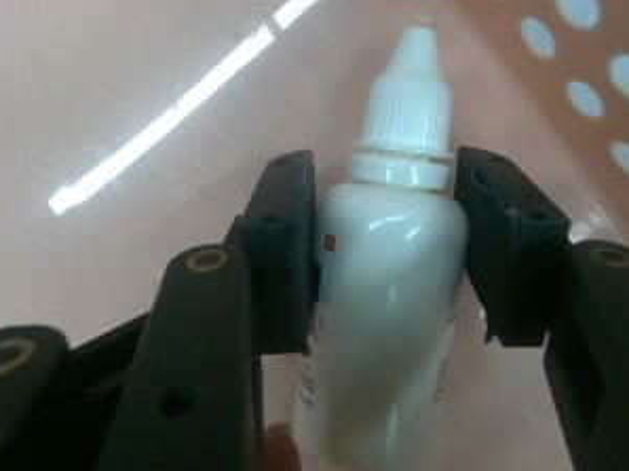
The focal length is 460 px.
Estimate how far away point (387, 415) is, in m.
0.094
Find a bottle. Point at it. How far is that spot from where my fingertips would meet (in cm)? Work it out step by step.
Where the fingertips would meet: pixel (381, 198), depth ≈ 10.8 cm
Bottle: pixel (389, 233), depth ≈ 8.4 cm
Forward = object depth - fingertip depth = 8.4 - 10.8 = -2.4 cm
Right of the fingertips ≈ 0.0 cm
Down from the fingertips ≈ 0.7 cm
Total distance = sqrt(forward^2 + right^2 + down^2) = sqrt((-2.4)^2 + 0.0^2 + 0.7^2) = 2.5 cm
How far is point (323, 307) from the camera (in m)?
0.093
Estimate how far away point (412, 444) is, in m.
0.099
